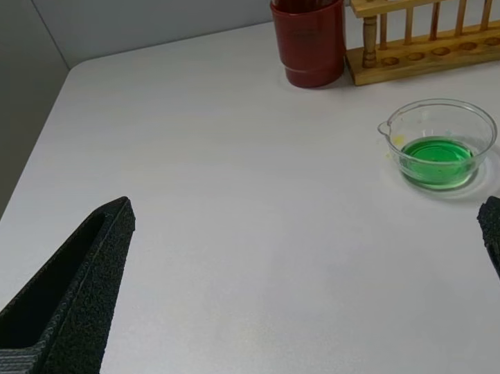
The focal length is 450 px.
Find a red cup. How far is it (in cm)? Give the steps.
Position in the image: (308, 34)
Endpoints: (275, 34), (344, 34)
Apparent size = 344 - 275 = 69 px
Physical size ≈ 7.4 cm
Depth = focal length * physical size / apparent size = 450 * 7.4 / 69 = 48.3 cm
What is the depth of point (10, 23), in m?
0.649
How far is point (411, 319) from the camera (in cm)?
30.0
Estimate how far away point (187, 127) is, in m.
0.503
